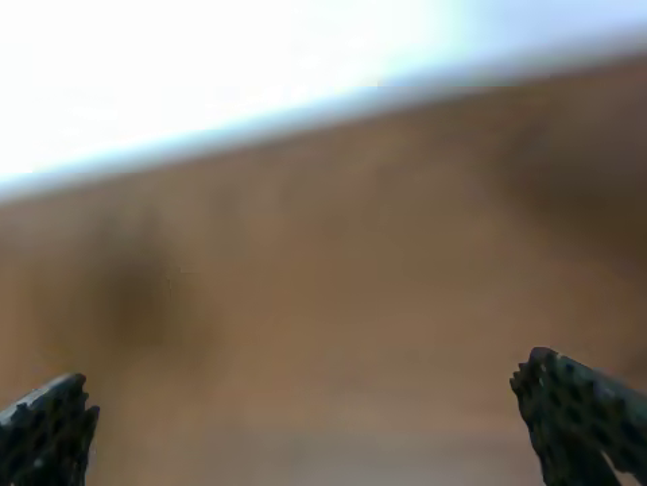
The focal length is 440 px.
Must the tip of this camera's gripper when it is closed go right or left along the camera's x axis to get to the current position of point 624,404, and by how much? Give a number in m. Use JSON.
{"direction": "right", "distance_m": 0.055}

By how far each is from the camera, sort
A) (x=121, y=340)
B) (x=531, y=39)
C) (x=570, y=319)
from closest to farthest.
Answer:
(x=570, y=319) → (x=531, y=39) → (x=121, y=340)

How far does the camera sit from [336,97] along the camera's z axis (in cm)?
47.6

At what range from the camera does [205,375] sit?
43.3 centimetres

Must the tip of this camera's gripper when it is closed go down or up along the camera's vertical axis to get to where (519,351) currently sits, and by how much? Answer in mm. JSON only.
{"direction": "down", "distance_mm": 48}

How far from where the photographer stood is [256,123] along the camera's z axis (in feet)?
1.667

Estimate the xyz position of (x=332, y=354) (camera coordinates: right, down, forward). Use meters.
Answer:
(0.007, 0.100, 0.395)

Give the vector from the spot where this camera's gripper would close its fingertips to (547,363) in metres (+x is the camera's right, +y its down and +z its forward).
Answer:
(0.051, -0.011, -0.007)

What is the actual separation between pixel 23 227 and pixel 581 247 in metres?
0.696

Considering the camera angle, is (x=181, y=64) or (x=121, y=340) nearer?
(x=181, y=64)

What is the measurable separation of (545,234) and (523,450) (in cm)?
16.4

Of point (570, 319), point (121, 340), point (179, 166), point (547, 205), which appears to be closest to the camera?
point (570, 319)

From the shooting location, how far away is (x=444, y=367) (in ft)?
1.182

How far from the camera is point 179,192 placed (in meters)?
0.520

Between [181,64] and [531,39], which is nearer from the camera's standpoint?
[531,39]

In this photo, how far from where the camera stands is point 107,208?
559 mm

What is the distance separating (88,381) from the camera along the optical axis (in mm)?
483

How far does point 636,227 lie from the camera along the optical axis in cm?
34.5

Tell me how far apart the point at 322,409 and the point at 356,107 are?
303 mm

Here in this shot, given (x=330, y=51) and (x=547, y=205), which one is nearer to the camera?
(x=547, y=205)

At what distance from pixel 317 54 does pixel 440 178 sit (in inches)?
6.84

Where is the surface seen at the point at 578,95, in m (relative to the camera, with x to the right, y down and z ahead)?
(0.217, -0.126, 0.389)

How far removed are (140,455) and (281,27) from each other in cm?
44.6

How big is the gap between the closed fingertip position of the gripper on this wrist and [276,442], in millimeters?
328

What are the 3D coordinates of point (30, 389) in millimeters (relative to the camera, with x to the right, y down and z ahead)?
(-363, 182, 510)

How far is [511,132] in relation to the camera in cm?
40.0

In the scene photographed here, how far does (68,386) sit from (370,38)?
0.419 metres
